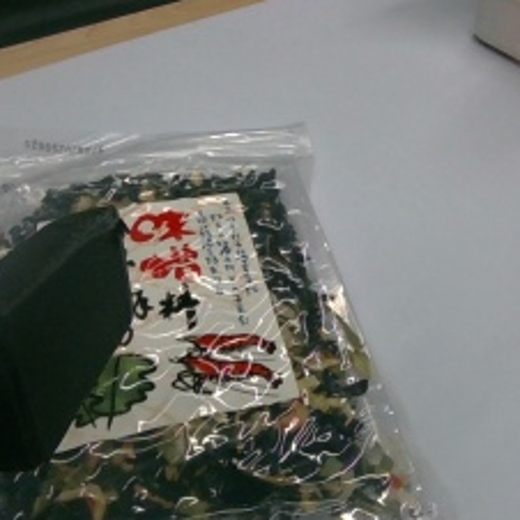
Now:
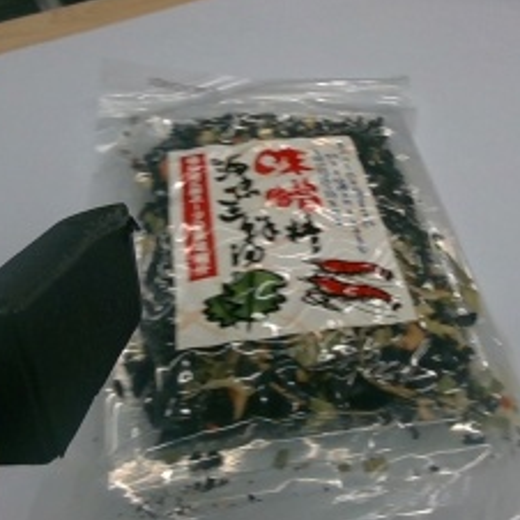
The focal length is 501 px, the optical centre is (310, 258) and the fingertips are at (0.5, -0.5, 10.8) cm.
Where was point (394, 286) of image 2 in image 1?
[276, 359]
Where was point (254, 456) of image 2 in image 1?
out of view
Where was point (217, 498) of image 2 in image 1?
out of view
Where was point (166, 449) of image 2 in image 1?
out of view
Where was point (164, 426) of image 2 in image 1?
out of view
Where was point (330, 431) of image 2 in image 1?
out of view
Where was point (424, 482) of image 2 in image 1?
out of view
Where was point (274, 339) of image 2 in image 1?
[138, 435]
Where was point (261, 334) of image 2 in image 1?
[122, 431]
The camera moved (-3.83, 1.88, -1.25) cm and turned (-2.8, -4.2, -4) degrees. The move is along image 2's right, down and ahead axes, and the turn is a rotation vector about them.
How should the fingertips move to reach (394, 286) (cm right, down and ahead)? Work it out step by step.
In image 1: (276, 359)
Lens distortion: small
Corrected for the turn = (276, 359) rotated by (2.8, 4.2, 4) degrees = (307, 332)
Shift in x = 307 - 394 = -87 px
Pixels from centre = 307 - 310 = -3 px
Depth = (focal length * move right - pixels from centre * move ahead) / shift = (501 * (-3.83) - (-3) * (-1.25)) / (-87) = (-1918.83 - 3.75) / (-87) = -1922.58 / (-87) = 22.1 cm
Right of the camera = (x - centre x) * depth / focal length = (394 - 310) * 22.1 / 501 = 3.7 cm
Down from the camera = (y - centre y) * depth / focal length = (286 - 258) * 22.1 / 501 = 1.2 cm
From the fingertips = (right, down, depth) - fingertips = (3.7, 1.2, 22.1) - (0.5, -0.5, 10.8) = (3.2, 1.7, 11.3) cm
Between the fingers? no
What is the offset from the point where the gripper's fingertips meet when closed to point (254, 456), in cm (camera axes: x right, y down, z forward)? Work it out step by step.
In image 1: out of view, so can't triangulate
Estimated depth ≈ 17.9 cm
Right of the camera = (x - centre x) * depth / focal length = (254 - 310) * 17.9 / 501 = -2.0 cm
Down from the camera = (y - centre y) * depth / focal length = (456 - 258) * 17.9 / 501 = 7.1 cm
From the fingertips = (right, down, depth) - fingertips = (-2.0, 7.1, 17.9) - (0.5, -0.5, 10.8) = (-2.5, 7.6, 7.1) cm
Between the fingers? no
